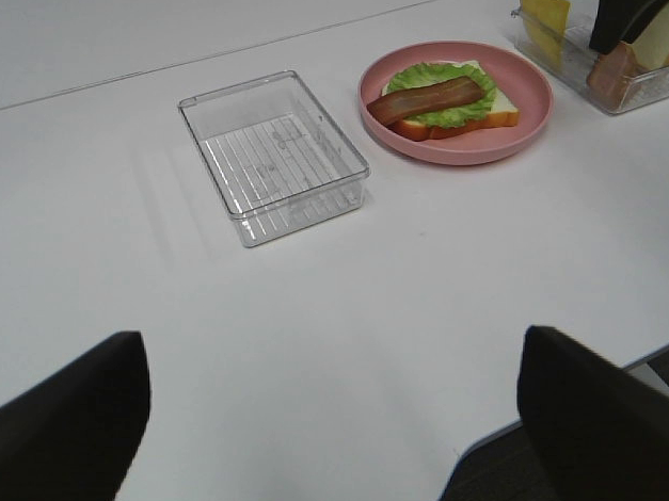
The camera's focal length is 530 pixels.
depth reading for the spot at pixel (192, 407): 0.38 m
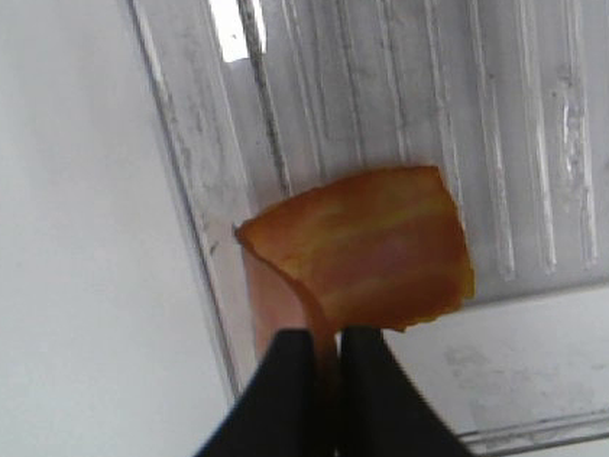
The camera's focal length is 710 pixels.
depth reading for the spot at pixel (155, 112): 0.18 m
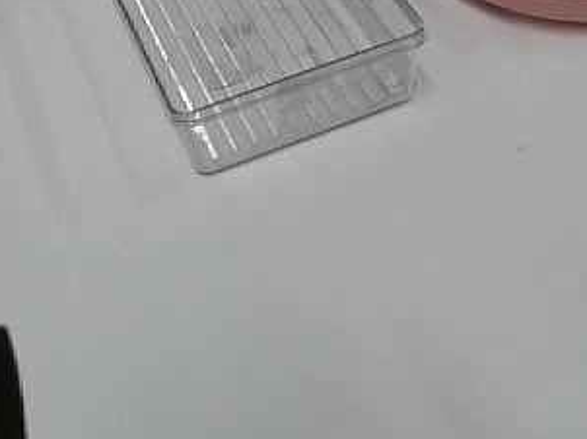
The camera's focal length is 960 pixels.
depth reading for the spot at pixel (401, 366): 0.41 m
